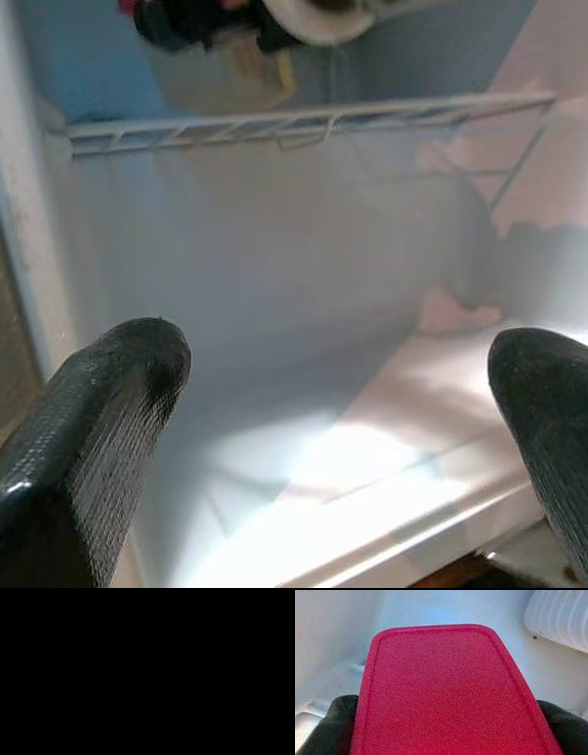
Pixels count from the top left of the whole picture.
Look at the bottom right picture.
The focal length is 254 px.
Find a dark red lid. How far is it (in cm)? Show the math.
Position in the image: (454, 715)
Endpoints: (354, 727), (543, 717)
Span in the image = √((543 − 354)² + (727 − 717)²) = 189 px
Physical span ≈ 5.5 cm
Distance = focal length × physical span / span in the image = 254 × 5.5 / 189 = 7.4 cm
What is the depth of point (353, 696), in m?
0.086
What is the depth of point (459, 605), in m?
0.282
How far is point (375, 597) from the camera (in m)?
0.265
